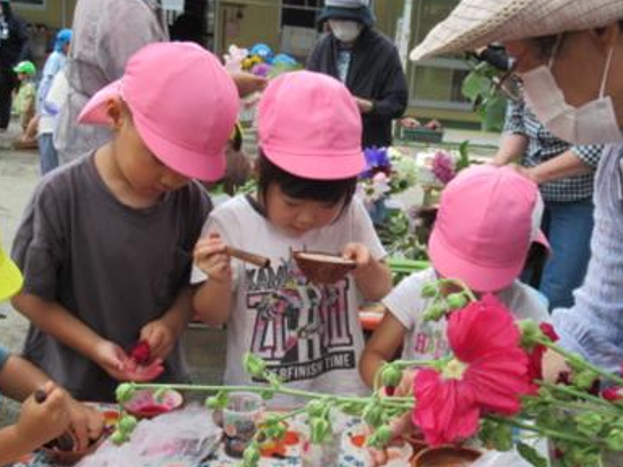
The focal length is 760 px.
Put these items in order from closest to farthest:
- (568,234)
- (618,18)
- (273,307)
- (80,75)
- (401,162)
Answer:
(618,18) < (273,307) < (80,75) < (568,234) < (401,162)

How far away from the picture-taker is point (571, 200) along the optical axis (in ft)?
11.4

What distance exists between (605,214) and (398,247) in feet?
8.20

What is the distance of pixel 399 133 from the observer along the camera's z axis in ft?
43.5

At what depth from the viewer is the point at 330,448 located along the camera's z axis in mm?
1623

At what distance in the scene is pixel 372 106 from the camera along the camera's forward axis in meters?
4.70

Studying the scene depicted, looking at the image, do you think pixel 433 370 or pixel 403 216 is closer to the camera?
pixel 433 370

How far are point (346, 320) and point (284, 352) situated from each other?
23 cm

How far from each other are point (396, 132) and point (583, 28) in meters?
12.4

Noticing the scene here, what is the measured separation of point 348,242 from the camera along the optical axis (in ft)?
7.73

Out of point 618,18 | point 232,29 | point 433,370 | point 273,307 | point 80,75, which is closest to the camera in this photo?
point 433,370

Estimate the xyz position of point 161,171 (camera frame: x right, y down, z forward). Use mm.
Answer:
(-393, -163, 2034)

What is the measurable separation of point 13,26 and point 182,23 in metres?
4.58

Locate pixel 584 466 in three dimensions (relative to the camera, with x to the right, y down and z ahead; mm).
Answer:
(328, 279, 873)

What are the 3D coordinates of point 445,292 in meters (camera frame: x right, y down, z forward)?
(0.19, 0.08, 1.04)

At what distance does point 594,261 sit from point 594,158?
5.93 ft

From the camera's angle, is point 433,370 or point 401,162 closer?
point 433,370

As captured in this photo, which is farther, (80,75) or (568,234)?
(568,234)

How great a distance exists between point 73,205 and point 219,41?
14.0 metres

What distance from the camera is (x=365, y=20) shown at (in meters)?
4.78

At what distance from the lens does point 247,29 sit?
15.7 metres

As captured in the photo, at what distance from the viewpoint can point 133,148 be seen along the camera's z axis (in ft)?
6.68

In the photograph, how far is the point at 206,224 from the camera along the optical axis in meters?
2.24
